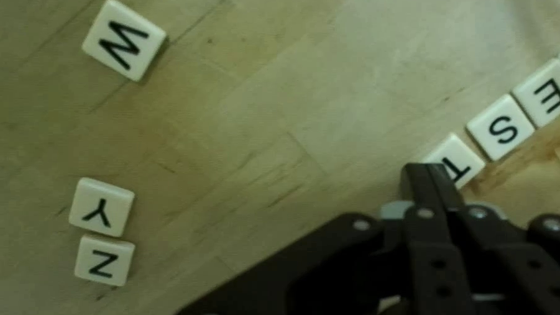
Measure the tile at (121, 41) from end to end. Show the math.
Actual size ≈ 1.9 cm
Edge pixels: (108, 65), (138, 14)
Apparent size = √((138 − 108)² + (65 − 14)²) = 59 px
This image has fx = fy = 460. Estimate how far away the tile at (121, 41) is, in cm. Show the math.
Depth = focal length × actual size ÷ apparent size = 460 × 1.9 ÷ 59 = 14.8 cm
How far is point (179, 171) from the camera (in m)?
0.164
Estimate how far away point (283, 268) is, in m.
0.102
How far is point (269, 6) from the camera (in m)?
0.144
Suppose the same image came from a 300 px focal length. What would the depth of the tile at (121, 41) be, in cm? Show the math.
Depth = focal length × actual size ÷ apparent size = 300 × 1.9 ÷ 59 = 9.7 cm
